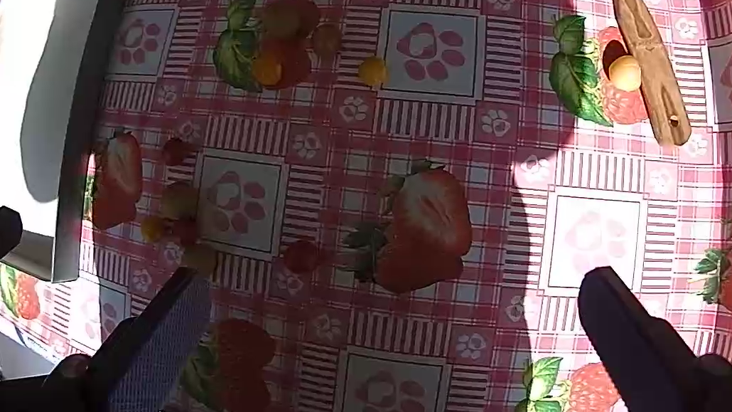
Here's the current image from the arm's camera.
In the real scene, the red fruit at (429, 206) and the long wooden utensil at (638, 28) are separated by 8 inches, point to point.
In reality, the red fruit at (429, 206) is 2 inches wide.
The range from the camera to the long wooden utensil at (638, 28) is 11 inches.
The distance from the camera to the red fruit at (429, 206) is 11 inches.
